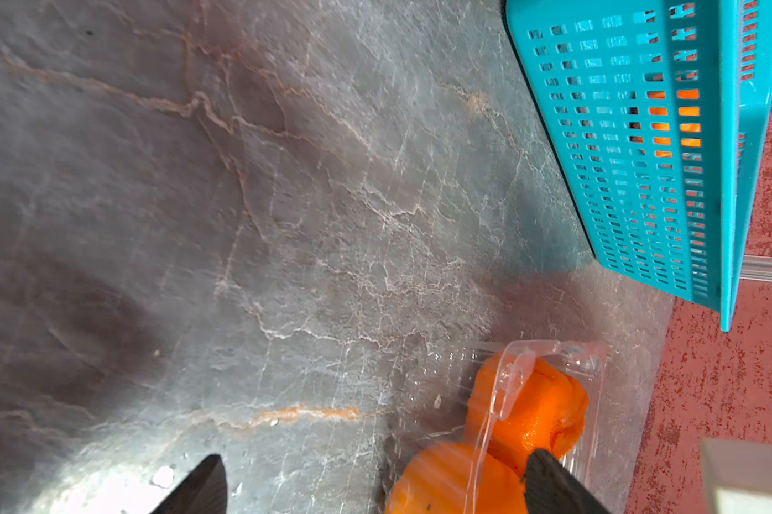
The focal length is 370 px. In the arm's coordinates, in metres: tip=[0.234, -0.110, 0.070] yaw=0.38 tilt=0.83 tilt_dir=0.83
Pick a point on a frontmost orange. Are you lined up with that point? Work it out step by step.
Frontmost orange: pixel (544, 421)
Going straight down, the gripper lands at: (263, 386)
Gap right in the image ≈ 0.144 m
Gap up in the image ≈ -0.053 m
Image right, in the arm's axes = (cos(yaw), sin(yaw)) = (cos(0.38), sin(0.38)) = (0.929, 0.371)
Image up, in the arm's axes = (-sin(yaw), cos(yaw)) = (-0.371, 0.929)
Move = gap right · image right + gap up · image up = 0.144 · (0.929, 0.371) + (-0.053) · (-0.371, 0.929) = (0.153, 0.004) m
Goal = tip + move = (0.234, -0.110) + (0.153, 0.004) = (0.387, -0.106) m
Length of the move = √(0.153² + 0.004²) = 0.153 m
Lined up (within 0.02 m)? 0.153 ≥ 0.02, so no
